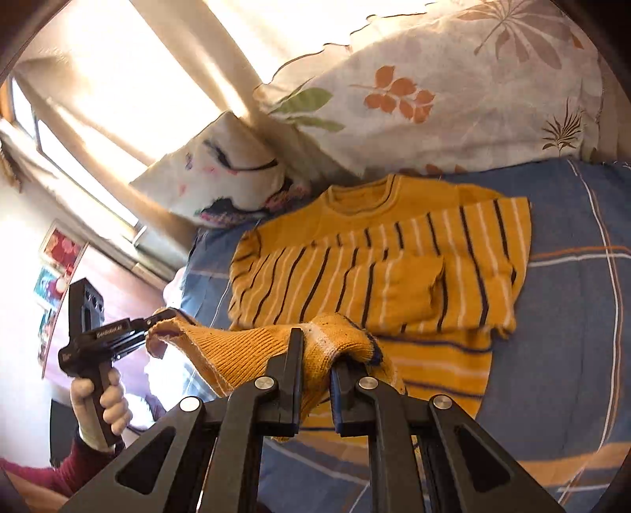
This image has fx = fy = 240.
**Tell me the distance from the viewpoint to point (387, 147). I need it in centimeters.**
31.2 centimeters

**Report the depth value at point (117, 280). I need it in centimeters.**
133.0 centimeters

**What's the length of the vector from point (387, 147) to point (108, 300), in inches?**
70.9 inches

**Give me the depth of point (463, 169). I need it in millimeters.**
284 millimeters

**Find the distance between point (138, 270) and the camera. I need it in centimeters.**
144.9 centimeters

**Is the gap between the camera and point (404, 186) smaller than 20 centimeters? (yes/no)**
No

